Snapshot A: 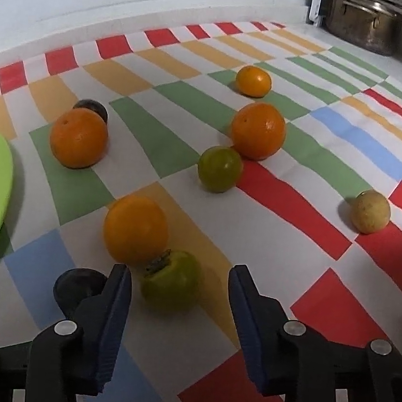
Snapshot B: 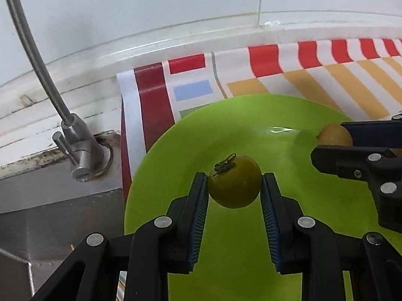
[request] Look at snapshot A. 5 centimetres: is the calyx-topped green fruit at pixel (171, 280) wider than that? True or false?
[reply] False
